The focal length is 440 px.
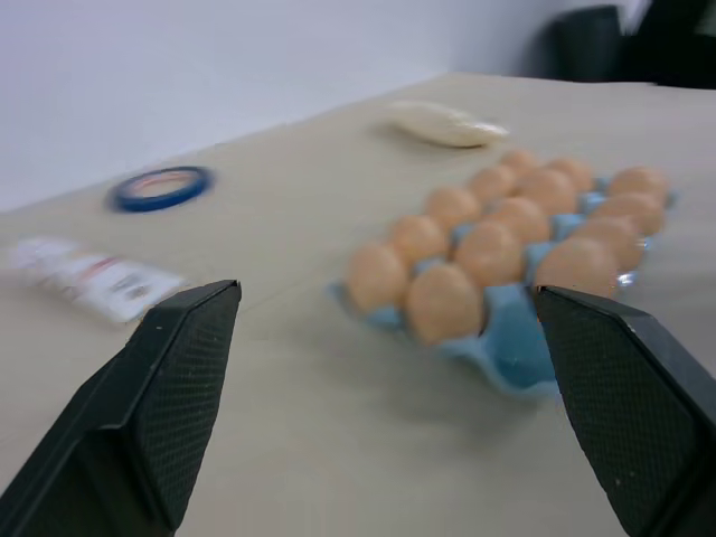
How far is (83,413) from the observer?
5.8 cm

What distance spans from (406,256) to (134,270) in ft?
0.707

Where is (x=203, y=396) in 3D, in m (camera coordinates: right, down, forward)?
(-0.027, 0.022, 0.078)

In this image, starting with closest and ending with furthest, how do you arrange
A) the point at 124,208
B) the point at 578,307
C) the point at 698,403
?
the point at 698,403
the point at 578,307
the point at 124,208

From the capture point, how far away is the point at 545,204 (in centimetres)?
30.7

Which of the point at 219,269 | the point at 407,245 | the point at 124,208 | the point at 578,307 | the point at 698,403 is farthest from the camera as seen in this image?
the point at 124,208

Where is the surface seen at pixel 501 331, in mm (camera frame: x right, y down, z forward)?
(71, 30, 217)

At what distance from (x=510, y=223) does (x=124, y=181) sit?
20.45 inches

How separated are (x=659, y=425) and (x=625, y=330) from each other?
0.050 feet

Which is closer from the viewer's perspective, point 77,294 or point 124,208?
point 77,294

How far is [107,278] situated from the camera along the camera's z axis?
319mm

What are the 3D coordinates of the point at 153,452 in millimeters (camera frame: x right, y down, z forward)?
(-29, 26, 62)

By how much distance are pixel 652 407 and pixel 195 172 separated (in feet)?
1.941

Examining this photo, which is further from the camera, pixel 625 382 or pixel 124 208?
pixel 124 208

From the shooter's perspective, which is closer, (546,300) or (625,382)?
(625,382)

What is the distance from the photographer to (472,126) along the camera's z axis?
0.521 m

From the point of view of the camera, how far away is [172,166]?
632 mm

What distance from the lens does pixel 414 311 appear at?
227mm

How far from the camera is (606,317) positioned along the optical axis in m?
0.076

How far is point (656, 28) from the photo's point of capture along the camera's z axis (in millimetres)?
902

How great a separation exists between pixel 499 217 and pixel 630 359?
22.2 cm

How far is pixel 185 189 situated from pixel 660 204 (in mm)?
471

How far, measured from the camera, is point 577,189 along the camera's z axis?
1.074 feet
